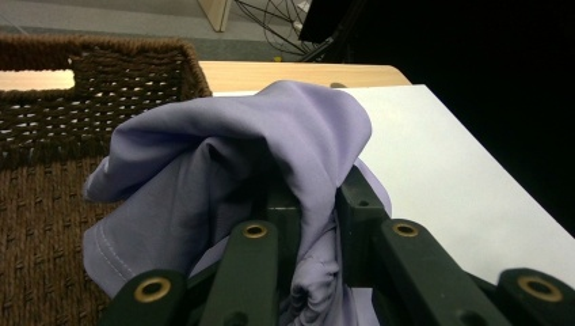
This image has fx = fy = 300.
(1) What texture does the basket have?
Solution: A woven, wicker-like texture
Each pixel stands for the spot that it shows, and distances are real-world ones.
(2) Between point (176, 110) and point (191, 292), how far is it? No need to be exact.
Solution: My estimate is 2 in.
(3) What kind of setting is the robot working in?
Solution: It is working at a light wooden table in a room with a grey floor.
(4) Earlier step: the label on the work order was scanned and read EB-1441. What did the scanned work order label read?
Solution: The work order label read EB-1441.
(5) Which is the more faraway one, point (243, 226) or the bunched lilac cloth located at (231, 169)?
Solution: The bunched lilac cloth located at (231, 169) sits farther back.
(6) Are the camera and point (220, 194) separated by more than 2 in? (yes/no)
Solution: yes
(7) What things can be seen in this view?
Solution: A purple cloth, a brown woven basket, a white sheet or board, a wooden table, some dark cables and the dark gripper fingers are in view.
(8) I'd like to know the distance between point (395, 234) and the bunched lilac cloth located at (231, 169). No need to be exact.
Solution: Close to 2 in.
